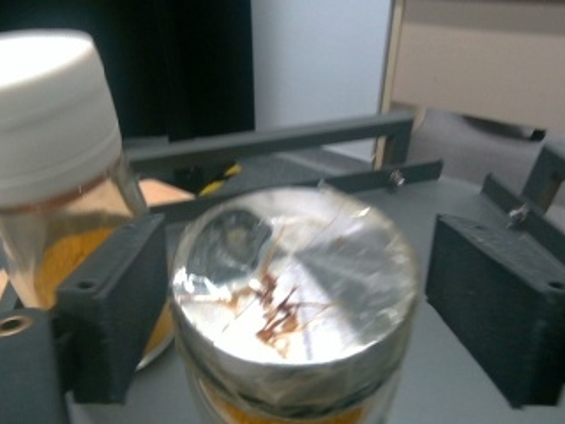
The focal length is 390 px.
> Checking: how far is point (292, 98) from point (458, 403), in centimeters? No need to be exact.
175 centimeters
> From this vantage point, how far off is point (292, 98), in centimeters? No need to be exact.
181 centimeters
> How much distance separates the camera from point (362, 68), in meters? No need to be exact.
1.52 meters
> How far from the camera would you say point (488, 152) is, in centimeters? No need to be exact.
180 centimeters
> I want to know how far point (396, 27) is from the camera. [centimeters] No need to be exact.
132 centimeters
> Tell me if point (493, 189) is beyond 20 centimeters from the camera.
Yes
